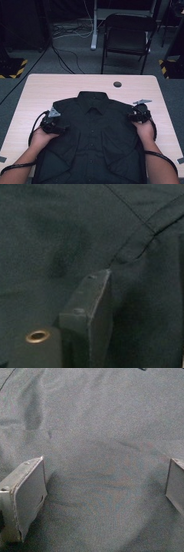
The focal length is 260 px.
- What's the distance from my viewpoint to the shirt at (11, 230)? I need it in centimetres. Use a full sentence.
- From the lens, the shirt at (11, 230) is about 13.2 cm away.
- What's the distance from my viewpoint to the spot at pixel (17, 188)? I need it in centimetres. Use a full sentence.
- From the lens, the spot at pixel (17, 188) is about 14.3 cm away.
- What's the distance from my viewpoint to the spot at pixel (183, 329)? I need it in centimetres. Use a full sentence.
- From the lens, the spot at pixel (183, 329) is about 10.2 cm away.
